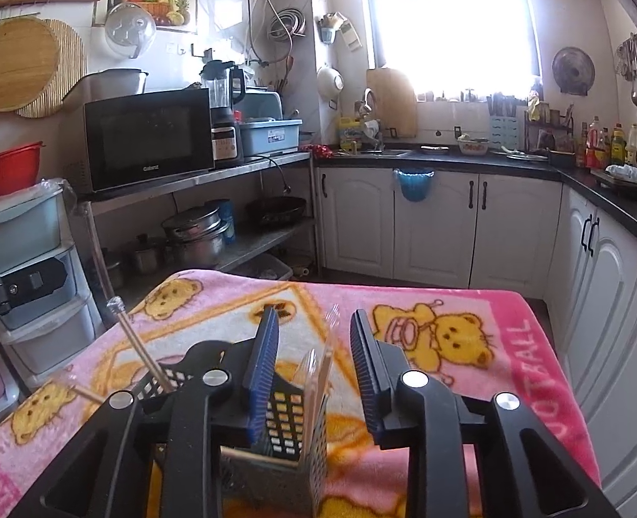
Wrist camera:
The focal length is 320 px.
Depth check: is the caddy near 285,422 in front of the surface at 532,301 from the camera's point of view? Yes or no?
Yes.
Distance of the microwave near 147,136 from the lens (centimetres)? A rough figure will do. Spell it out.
Seventy-five centimetres.
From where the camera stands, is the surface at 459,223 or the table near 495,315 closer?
The table near 495,315.
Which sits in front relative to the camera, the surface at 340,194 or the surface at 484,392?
The surface at 484,392.
